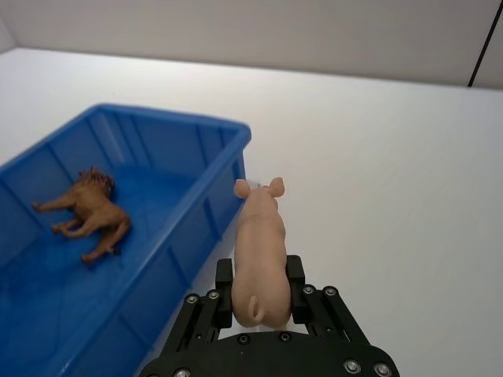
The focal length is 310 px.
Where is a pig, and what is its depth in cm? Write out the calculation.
Position in the image: (258, 228)
Opposite edges: (234, 253), (286, 253)
Apparent span = 286 - 234 = 52 px
True span ≈ 2.7 cm
Distance = focal length * true span / apparent span = 310 * 2.7 / 52 = 16.1 cm
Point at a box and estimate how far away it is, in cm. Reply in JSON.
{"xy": [182, 118], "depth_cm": 27.9}
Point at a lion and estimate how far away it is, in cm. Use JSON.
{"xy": [89, 210], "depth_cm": 26.3}
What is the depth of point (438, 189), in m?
0.279
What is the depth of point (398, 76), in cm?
43.5
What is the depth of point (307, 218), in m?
0.272
